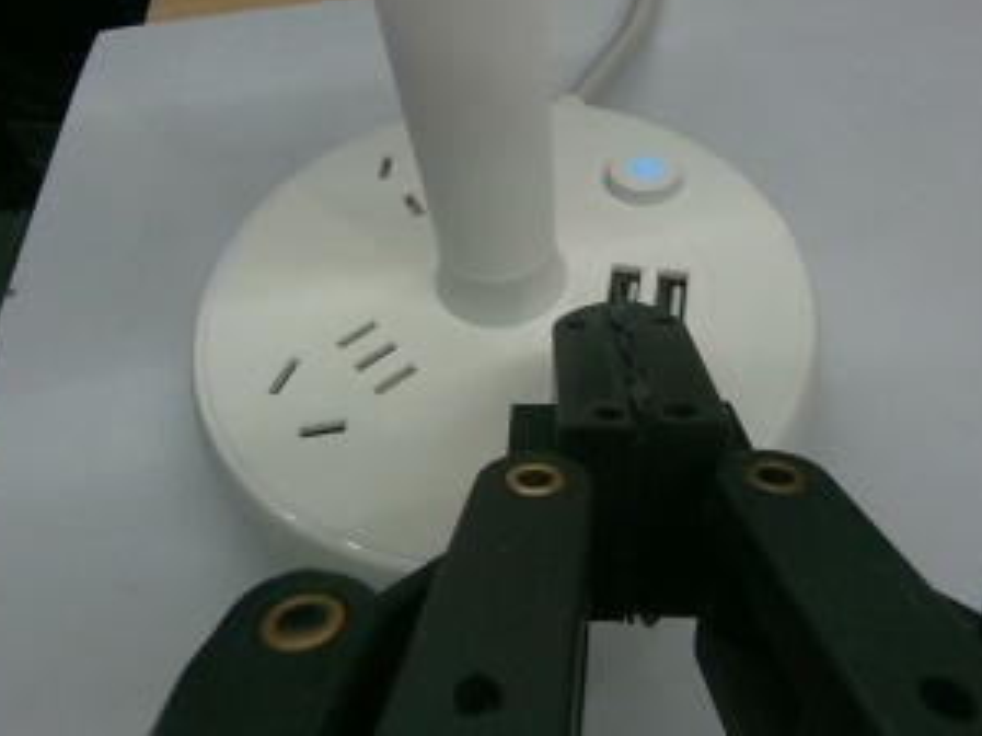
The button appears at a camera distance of six inches.
